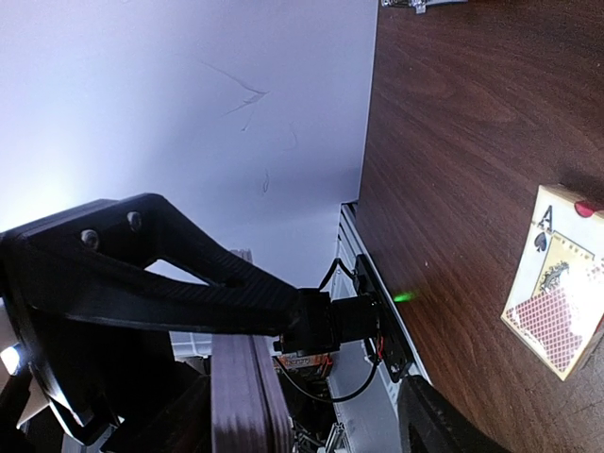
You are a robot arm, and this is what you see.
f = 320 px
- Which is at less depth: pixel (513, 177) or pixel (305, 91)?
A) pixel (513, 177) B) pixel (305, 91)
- A) pixel (513, 177)
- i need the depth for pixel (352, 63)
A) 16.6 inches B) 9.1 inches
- A) 16.6 inches
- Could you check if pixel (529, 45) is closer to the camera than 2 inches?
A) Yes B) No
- B) No
